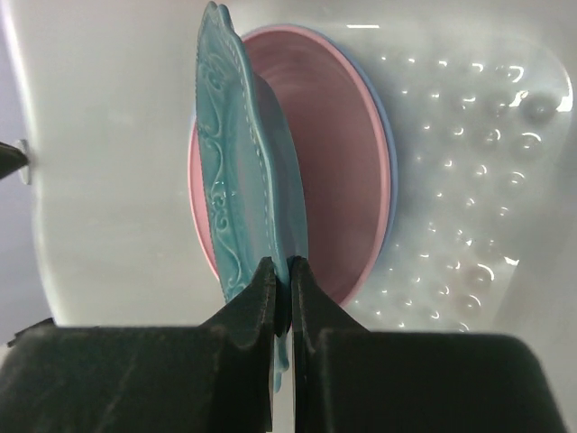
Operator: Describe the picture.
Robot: A dark gripper holds a teal plate with a raised patterned rim above a pink plate, on a pale surface with a bumpy area to the right.
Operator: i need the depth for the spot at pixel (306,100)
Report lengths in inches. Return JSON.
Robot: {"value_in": 9.3}
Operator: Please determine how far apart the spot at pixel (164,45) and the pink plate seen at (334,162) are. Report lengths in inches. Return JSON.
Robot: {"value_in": 6.6}
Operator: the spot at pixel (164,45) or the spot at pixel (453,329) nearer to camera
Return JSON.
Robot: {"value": "spot at pixel (453,329)"}
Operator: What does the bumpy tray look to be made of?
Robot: Shiny plastic
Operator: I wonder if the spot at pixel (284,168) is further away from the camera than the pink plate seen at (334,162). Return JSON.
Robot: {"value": false}
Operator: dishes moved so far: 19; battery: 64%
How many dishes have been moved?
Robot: 19 dishes
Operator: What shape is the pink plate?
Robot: Round
